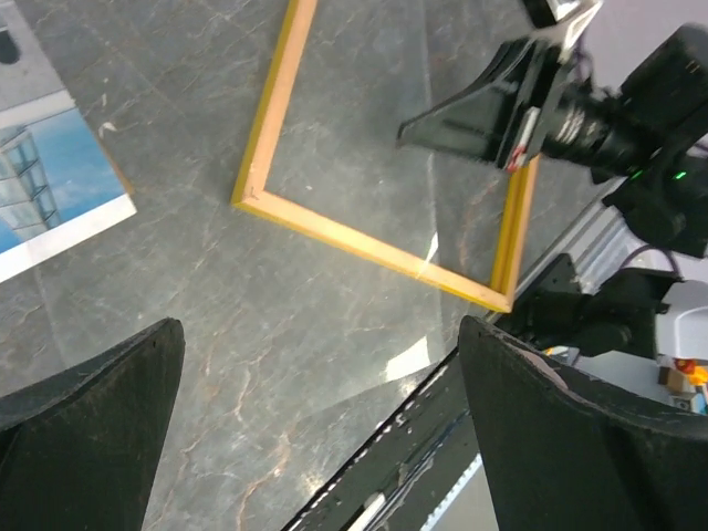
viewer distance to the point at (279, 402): 0.38 m
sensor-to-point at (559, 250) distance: 0.63 m
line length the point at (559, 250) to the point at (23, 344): 0.59 m
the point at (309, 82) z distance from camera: 0.40 m
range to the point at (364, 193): 0.44 m
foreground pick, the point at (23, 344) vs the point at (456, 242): The point at (23, 344)
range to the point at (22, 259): 0.27 m
